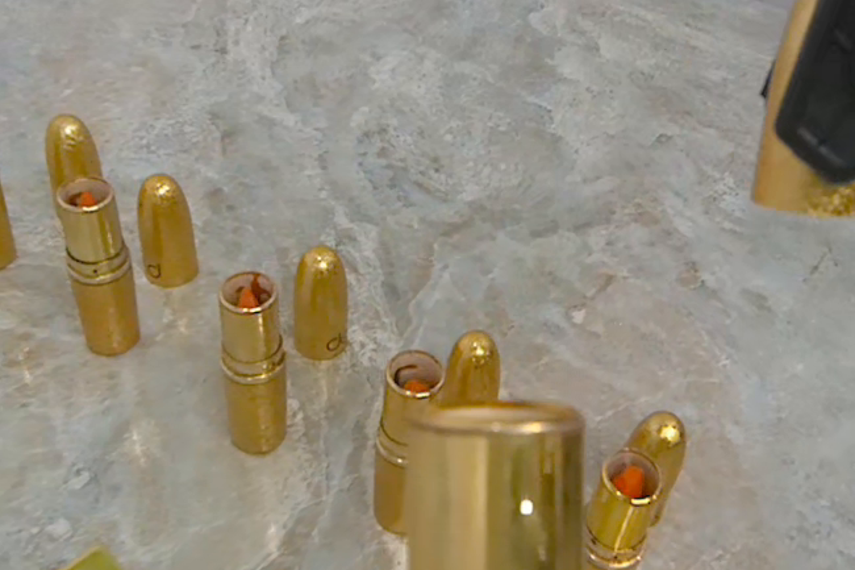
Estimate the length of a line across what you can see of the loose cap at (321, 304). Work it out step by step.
Physical size ≈ 4.1 cm
Edges: (321, 245), (321, 361)
Size in pixels = 361 − 245 = 116 px
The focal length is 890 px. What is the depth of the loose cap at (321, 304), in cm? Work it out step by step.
Distance from the camera = focal length × physical size / size in pixels = 890 × 4.1 / 116 = 31.5 cm
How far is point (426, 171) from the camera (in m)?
0.41
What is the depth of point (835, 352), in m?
0.36
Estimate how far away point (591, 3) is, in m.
0.54
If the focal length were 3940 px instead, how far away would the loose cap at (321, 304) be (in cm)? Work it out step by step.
Distance from the camera = focal length × physical size / size in pixels = 3940 × 4.1 / 116 = 139.3 cm
